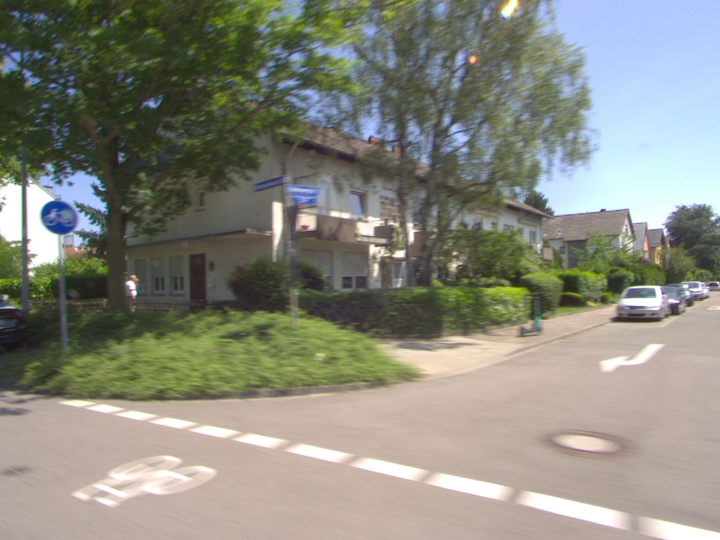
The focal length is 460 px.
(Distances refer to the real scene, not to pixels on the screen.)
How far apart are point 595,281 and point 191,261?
22.9 metres

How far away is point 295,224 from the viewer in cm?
825

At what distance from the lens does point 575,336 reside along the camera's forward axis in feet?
48.9

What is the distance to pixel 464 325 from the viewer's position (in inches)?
532

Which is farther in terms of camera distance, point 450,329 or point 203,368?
point 450,329

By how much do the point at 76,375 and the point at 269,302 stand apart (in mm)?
6352

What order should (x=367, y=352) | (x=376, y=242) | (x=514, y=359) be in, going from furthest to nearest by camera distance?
(x=376, y=242) → (x=514, y=359) → (x=367, y=352)

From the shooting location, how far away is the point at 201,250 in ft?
65.3

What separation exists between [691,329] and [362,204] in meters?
13.5

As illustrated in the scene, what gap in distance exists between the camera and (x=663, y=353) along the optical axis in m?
10.7

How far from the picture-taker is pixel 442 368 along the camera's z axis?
9046mm

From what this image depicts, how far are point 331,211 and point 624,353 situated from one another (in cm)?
1203

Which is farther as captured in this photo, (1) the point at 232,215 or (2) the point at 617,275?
(2) the point at 617,275

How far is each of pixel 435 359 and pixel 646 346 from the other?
6.28 m

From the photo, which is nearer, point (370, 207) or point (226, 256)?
point (226, 256)

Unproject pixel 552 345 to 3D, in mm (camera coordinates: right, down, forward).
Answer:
(5268, 1993, 12626)

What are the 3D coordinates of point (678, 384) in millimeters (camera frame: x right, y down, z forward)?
(5008, 1736, 7299)

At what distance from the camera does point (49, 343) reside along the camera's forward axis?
35.0ft

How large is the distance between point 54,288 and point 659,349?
2496cm

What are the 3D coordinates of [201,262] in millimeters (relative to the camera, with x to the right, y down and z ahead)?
(-6927, -304, 19927)

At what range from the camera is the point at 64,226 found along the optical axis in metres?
8.01

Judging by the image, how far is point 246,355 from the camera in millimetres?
7630

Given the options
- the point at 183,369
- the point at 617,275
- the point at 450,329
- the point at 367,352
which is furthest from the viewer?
the point at 617,275
